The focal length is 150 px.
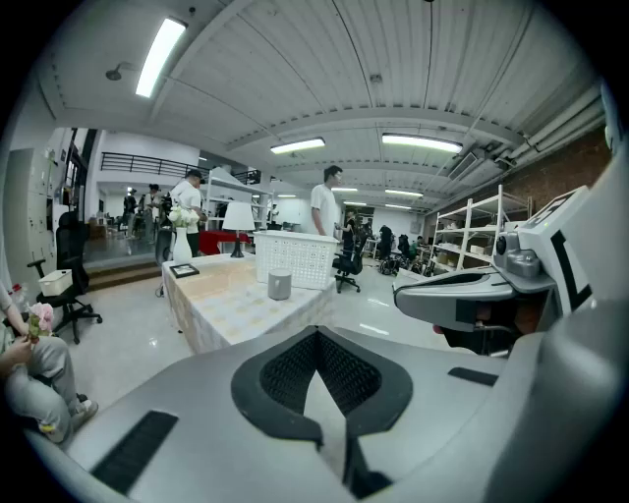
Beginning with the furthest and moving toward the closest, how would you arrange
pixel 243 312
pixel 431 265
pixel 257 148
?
pixel 431 265, pixel 257 148, pixel 243 312

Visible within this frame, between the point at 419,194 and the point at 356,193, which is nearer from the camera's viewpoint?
the point at 419,194

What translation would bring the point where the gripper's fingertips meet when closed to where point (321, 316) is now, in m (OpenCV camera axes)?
(0.030, 0.244, 0.559)

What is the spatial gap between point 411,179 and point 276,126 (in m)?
3.870

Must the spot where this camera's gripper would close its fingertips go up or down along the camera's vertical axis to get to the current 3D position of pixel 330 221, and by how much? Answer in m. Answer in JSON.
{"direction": "up", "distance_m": 0.457}

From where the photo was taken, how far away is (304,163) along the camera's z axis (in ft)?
12.900

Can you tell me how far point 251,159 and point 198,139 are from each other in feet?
5.077

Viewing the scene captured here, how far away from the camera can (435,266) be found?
11.151 ft

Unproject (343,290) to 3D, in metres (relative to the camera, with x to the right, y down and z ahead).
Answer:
(0.528, 0.654, 2.586)

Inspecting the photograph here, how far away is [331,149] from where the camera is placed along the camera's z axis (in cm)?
300.5

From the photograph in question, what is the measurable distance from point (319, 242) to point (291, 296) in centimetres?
23.0

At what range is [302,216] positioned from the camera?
5182 millimetres

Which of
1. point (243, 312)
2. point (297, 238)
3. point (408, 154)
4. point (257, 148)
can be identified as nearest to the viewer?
point (243, 312)

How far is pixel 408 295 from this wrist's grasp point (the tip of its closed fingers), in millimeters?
83

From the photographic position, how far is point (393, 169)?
3156mm

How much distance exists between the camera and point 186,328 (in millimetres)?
499

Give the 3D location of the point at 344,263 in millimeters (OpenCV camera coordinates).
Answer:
(512, 168, 2459)

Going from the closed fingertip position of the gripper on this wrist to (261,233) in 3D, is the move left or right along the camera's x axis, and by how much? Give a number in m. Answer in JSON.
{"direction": "left", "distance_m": 0.210}

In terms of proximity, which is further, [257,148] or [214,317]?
[257,148]

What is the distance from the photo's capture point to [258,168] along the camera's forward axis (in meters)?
3.929

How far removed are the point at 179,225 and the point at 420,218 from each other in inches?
244.97

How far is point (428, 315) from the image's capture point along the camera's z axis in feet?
0.346

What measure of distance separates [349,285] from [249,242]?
2.104m

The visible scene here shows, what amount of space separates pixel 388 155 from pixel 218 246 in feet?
12.889

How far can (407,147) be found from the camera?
231.7 centimetres

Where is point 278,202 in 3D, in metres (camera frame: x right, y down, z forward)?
(-1.328, -1.924, 5.359)

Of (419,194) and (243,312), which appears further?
(419,194)
